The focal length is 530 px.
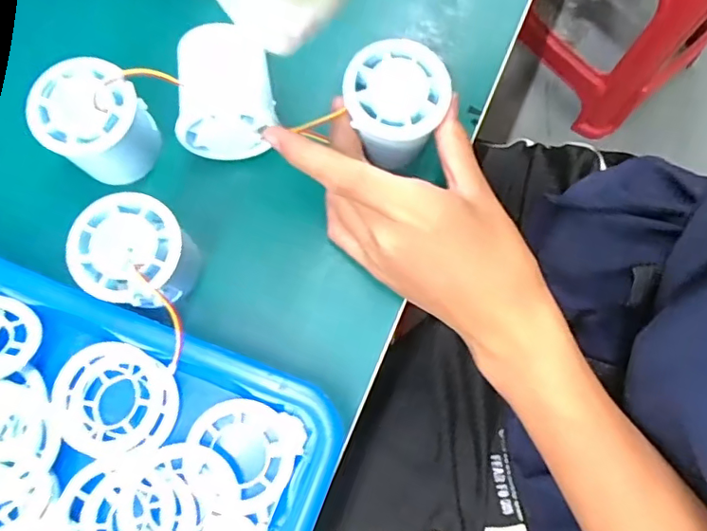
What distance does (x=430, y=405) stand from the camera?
480mm

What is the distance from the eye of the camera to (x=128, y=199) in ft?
0.905

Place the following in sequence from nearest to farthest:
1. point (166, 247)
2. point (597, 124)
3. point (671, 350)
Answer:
1. point (166, 247)
2. point (671, 350)
3. point (597, 124)

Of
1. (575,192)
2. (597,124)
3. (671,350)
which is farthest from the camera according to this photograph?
(597,124)

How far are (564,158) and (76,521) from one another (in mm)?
500

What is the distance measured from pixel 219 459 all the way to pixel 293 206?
0.147 m

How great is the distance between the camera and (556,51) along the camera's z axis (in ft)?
3.279

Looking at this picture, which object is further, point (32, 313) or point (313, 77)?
point (313, 77)

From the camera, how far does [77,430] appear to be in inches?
11.16

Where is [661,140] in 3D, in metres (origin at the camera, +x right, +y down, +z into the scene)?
(0.735, -0.297, 1.263)

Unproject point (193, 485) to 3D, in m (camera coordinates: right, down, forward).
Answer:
(-0.085, 0.117, 0.282)

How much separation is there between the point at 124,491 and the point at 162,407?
4.5 cm

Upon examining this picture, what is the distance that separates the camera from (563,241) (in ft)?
1.493

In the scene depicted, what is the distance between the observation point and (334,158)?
25.9 centimetres

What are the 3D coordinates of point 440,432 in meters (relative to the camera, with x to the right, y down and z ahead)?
(0.078, 0.150, 0.477)

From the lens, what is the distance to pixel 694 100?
1.214 m

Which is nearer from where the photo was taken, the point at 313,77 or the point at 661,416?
the point at 661,416

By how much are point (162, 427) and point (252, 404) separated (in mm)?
49

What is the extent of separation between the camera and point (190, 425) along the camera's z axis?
0.291 metres

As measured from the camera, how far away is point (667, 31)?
2.975 ft

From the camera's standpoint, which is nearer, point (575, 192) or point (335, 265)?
point (335, 265)

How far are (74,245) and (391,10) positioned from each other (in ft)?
0.810

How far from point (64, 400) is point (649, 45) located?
40.94 inches
